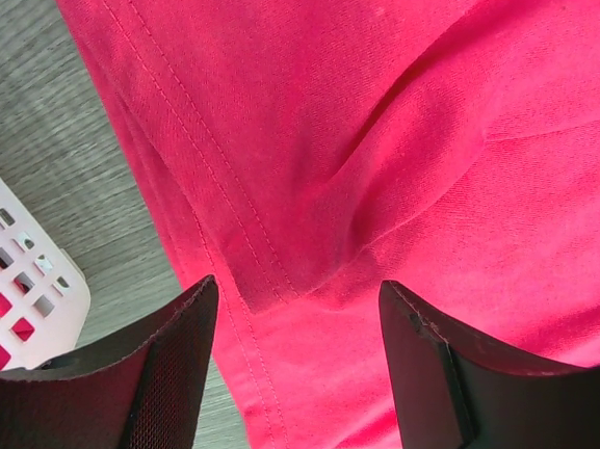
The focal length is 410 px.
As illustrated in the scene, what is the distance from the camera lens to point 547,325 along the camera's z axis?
158 millimetres

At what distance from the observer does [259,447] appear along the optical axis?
203 millimetres

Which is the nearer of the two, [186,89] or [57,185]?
[186,89]

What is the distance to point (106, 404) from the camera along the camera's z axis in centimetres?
6.3

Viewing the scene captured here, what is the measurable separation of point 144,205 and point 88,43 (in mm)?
59

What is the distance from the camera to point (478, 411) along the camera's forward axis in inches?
2.59

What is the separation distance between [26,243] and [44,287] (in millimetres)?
18

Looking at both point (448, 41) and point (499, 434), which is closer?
point (499, 434)

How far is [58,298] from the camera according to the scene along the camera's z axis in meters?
0.151

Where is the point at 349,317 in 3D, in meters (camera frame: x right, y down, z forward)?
(0.021, 0.040, 0.172)

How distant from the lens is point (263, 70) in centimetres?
12.9

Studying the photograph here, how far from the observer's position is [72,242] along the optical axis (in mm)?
175

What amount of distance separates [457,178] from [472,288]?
58 millimetres

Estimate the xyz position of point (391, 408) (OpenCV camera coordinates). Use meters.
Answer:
(0.044, 0.088, 0.191)

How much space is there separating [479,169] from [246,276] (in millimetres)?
91

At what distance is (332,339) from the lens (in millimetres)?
178

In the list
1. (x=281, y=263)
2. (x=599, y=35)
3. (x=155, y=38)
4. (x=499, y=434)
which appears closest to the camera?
(x=499, y=434)

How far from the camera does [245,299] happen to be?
16.4 cm

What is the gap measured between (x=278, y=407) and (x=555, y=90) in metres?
0.175

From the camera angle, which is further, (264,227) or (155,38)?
(264,227)

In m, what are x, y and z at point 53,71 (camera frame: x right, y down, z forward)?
(-0.085, -0.053, 0.143)

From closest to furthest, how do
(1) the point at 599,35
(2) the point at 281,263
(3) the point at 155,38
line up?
1. (1) the point at 599,35
2. (3) the point at 155,38
3. (2) the point at 281,263

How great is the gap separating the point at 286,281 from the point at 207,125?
0.061m
